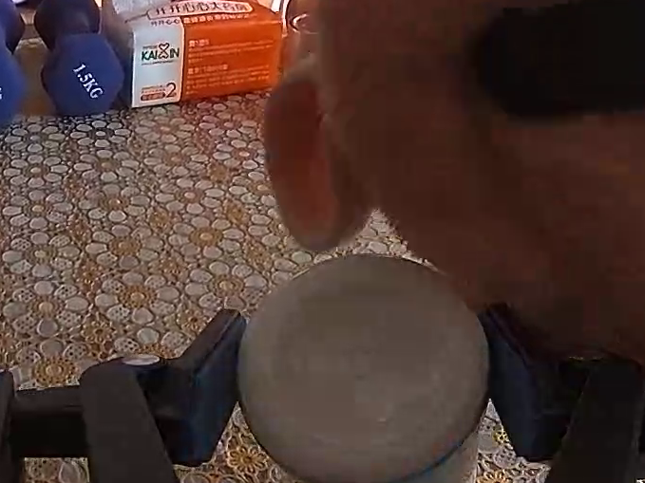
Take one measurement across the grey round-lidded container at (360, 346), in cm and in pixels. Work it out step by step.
True size ≈ 4.3 cm
Edges: (238, 388), (488, 388)
Apparent size = 488 - 238 = 250 px
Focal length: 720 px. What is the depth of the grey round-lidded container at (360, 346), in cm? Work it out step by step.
Distance = focal length · true size / apparent size = 720 · 4.3 / 250 = 12.4 cm
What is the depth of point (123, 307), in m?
0.345
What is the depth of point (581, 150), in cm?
11.9
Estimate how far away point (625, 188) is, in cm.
11.6
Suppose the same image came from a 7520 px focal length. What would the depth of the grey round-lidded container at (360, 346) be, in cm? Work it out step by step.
Distance = focal length · true size / apparent size = 7520 · 4.3 / 250 = 129.3 cm
